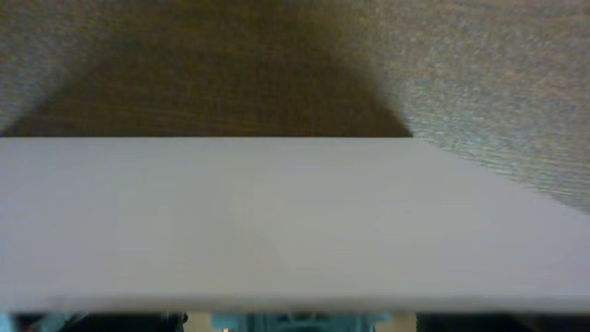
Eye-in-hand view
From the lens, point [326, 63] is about 124mm away.
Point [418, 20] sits 121mm from the camera.
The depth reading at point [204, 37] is 121mm.
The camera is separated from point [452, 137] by 134mm.
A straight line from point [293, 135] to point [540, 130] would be 112mm long.
